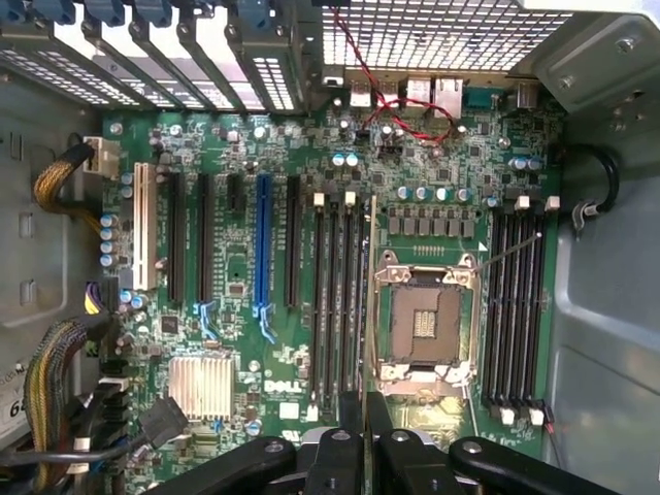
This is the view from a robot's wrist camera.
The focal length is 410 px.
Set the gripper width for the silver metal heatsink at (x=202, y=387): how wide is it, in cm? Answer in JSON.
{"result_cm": 4.4}
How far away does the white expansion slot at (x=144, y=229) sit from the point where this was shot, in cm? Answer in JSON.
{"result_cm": 27.2}
